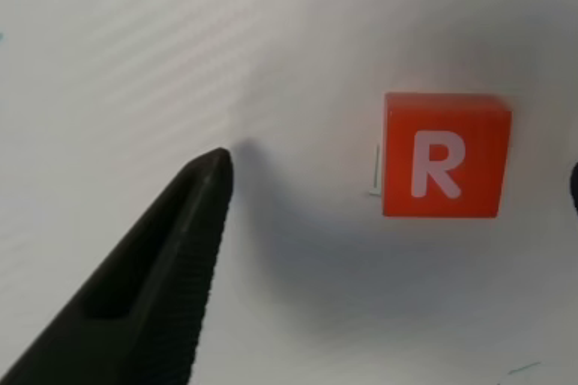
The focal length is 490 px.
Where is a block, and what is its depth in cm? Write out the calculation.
Position in the image: (448, 128)
Endpoints: (447, 93), (447, 217)
Apparent size = 217 - 93 = 124 px
True size: about 3.1 cm
Distance from the camera = focal length * true size / apparent size = 490 * 3.1 / 124 = 12.2 cm
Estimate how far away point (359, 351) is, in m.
0.161
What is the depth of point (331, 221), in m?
0.141
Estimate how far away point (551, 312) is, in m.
0.154
